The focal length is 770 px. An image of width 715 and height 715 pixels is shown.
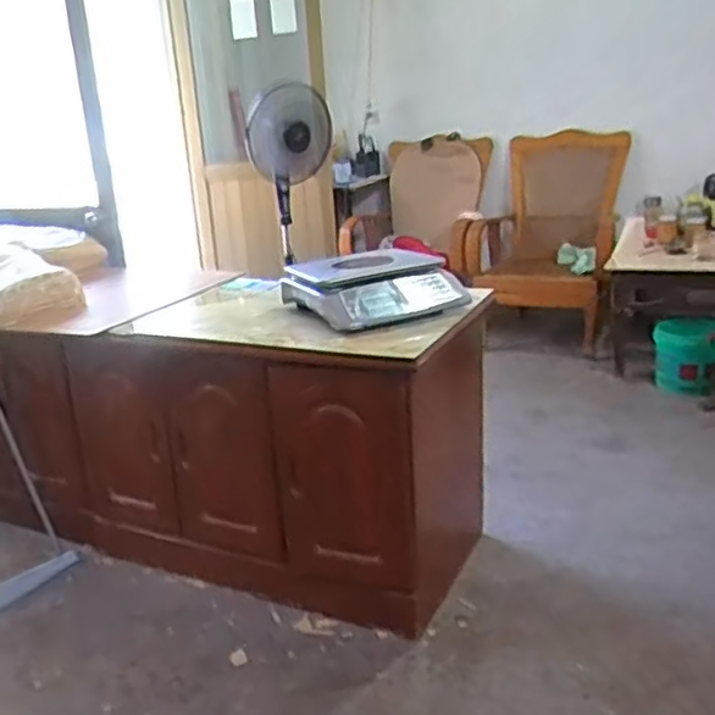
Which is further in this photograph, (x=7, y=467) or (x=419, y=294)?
(x=7, y=467)

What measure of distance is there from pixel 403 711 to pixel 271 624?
428mm

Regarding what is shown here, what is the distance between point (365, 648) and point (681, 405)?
5.157ft

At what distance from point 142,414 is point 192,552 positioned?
39.4 centimetres

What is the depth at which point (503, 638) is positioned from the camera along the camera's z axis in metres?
1.810

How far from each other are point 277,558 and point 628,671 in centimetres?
81.4

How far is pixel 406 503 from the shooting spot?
1668 mm

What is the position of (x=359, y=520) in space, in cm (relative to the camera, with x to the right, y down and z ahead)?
(0.3, 36.3, 171.6)

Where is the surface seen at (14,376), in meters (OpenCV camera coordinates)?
(-0.958, 0.053, 2.108)

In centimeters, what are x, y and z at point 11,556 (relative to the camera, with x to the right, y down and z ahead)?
(-101.8, 58.7, 222.2)

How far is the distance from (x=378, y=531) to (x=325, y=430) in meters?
0.254

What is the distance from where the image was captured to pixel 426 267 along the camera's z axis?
1868 millimetres

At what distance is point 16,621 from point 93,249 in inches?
48.51

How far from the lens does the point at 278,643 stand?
70.94 inches

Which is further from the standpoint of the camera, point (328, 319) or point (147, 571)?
point (147, 571)

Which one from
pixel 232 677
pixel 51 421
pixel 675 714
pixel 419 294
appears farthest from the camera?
pixel 51 421

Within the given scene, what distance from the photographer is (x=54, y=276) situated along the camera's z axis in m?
1.967

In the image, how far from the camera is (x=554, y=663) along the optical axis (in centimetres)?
170.8

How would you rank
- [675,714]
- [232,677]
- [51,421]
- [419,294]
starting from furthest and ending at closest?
[51,421] > [419,294] > [232,677] > [675,714]

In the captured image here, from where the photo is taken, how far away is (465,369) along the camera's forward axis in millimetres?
2031

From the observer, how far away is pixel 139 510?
6.751 ft

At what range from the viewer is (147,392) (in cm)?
193.5
